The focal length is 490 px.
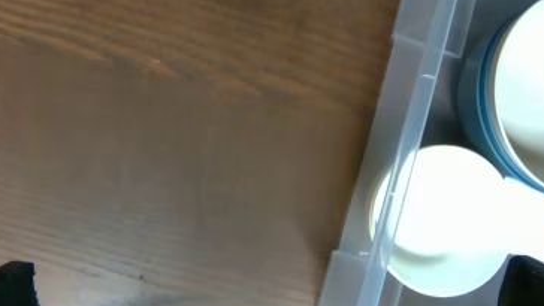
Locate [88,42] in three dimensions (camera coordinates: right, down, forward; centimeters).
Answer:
(-15.8, -9.5, 40.6)

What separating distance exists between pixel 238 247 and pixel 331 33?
21.3 cm

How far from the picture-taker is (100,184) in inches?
16.20

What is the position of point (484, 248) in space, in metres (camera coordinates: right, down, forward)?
(0.183, 0.081, 0.429)

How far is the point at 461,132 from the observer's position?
457 millimetres

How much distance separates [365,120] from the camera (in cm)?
45.9

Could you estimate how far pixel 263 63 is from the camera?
437 mm

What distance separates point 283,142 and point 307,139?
0.074 ft

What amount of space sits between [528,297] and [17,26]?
42.2 centimetres

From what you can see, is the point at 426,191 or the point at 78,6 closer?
the point at 78,6

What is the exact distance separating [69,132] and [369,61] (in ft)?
0.913

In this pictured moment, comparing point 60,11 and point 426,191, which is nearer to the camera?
point 60,11

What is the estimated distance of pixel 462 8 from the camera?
1.505 feet

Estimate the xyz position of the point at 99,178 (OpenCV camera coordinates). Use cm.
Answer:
(-14.7, 2.1, 41.1)

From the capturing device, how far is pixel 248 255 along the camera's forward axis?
1.441 ft

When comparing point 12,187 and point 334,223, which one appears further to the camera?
point 334,223

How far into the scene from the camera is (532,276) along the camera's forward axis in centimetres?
8.8

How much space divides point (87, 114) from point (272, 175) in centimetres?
17.0

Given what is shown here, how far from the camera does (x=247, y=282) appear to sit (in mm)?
439

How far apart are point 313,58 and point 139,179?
0.190 m

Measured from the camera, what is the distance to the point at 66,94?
0.404 m
